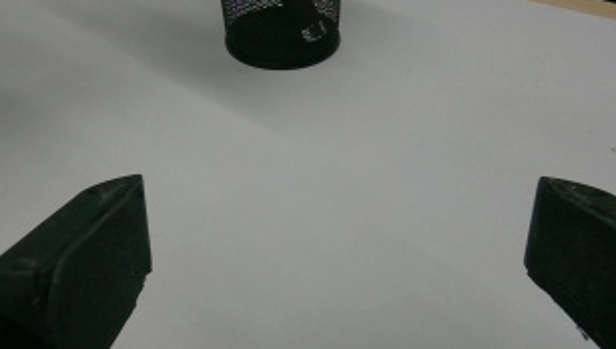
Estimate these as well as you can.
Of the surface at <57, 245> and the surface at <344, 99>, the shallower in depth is the surface at <57, 245>.
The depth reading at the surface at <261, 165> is twenty-three centimetres.
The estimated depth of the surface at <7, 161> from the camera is twenty-three centimetres.
